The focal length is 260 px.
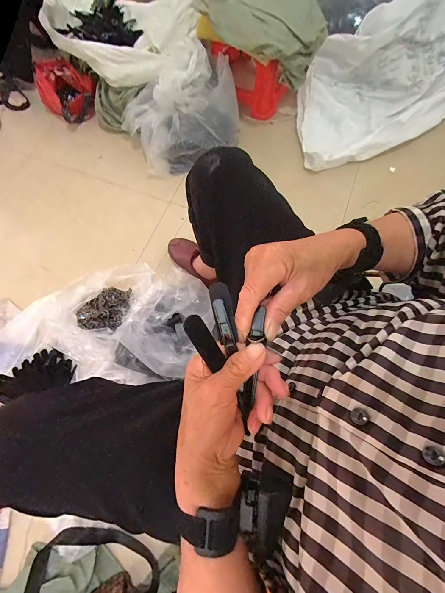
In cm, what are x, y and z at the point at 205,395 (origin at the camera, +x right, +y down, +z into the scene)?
(-1.4, 7.9, 20.8)

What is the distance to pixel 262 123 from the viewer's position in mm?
1045

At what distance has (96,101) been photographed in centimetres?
102.2

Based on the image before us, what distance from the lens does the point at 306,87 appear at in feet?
3.297

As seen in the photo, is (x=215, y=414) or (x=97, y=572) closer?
(x=215, y=414)

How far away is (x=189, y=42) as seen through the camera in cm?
84.6

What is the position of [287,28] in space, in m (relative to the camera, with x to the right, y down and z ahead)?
(0.191, -0.784, 0.761)

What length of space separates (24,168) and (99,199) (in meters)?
0.358

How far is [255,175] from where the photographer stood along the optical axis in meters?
0.410

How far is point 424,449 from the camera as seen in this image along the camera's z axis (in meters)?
0.157

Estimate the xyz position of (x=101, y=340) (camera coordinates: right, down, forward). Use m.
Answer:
(-0.339, 0.123, 0.728)

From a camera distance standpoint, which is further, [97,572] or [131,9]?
[131,9]

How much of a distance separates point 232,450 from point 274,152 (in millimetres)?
1086

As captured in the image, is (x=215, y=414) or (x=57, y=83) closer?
(x=215, y=414)

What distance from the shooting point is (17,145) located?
1.073 metres

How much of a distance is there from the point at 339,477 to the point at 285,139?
3.740 ft

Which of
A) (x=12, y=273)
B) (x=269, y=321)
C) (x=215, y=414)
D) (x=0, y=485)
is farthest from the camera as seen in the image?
(x=12, y=273)

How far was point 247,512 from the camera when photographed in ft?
0.736

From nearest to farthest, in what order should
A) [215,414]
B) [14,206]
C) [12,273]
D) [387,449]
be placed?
1. [387,449]
2. [215,414]
3. [12,273]
4. [14,206]

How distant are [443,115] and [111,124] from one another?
52.09 inches

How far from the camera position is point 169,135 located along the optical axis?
0.948m

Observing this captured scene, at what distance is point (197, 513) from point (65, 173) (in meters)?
1.183

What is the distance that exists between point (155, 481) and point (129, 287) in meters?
0.606
